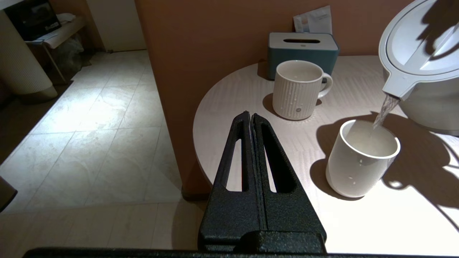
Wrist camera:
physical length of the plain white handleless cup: 11.2 cm
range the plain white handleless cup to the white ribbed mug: 19.3 cm
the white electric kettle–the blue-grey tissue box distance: 33.4 cm
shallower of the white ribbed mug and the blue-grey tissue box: the white ribbed mug
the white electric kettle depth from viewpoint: 26.1 cm
